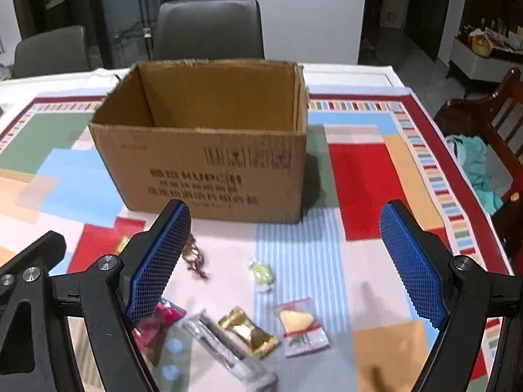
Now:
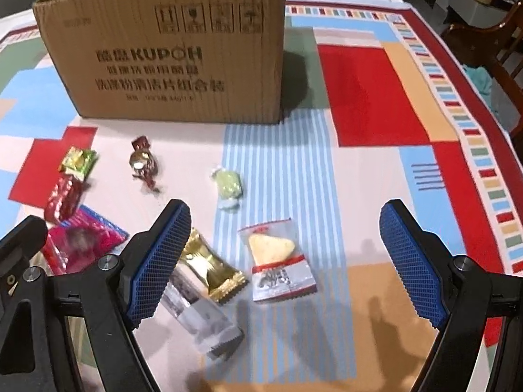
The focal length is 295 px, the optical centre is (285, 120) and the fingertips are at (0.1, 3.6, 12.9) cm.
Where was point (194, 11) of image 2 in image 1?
[237, 153]
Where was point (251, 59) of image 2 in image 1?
[279, 185]
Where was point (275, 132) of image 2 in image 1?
[296, 230]
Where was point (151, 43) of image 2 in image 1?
[200, 169]
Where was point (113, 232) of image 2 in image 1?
[174, 310]
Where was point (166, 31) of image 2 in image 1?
[213, 163]
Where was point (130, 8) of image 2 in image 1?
[183, 145]
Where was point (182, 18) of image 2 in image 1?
[226, 157]
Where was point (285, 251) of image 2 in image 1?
[306, 322]
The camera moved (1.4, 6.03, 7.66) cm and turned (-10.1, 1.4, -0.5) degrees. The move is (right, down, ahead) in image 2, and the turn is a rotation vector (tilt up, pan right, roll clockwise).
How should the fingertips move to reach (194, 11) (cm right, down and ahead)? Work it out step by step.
In image 1: (237, 153)
Lens distortion: too large to triangulate
Depth ≈ 19.5 cm
Right of the camera ≈ -6.5 cm
Down from the camera ≈ -7.9 cm
From the fingertips = (right, down, depth) − fingertips = (-6.5, -7.9, 19.5) − (0.1, 3.6, 12.9) = (-6.6, -11.5, 6.6) cm
Between the fingers? no
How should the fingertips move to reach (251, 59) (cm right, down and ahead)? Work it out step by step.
In image 1: (279, 185)
Lens distortion: small
Corrected for the turn = (279, 185) rotated by (10.1, -1.4, 0.5) degrees = (272, 132)
Disparity in y = 132 − 59 = 73 px
Pixels from centre = 132 − 120 = 12 px
Depth = (focal length × move down − pixels from centre × move ahead) ÷ disparity = (295 × 6.03 − 12 × 7.66) ÷ 73 = (1778.85 − 91.92) ÷ 73 = 1686.93 ÷ 73 = 23.1 cm
Right of the camera = (x − centre x) × depth ÷ focal length = (251 − 285) × 23.1 ÷ 295 = -2.7 cm
Down from the camera = (y − centre y) × depth ÷ focal length = (59 − 120) × 23.1 ÷ 295 = -4.8 cm
From the fingertips = (right, down, depth) − fingertips = (-2.7, -4.8, 23.1) − (0.1, 3.6, 12.9) = (-2.8, -8.4, 10.2) cm
Between the fingers? no
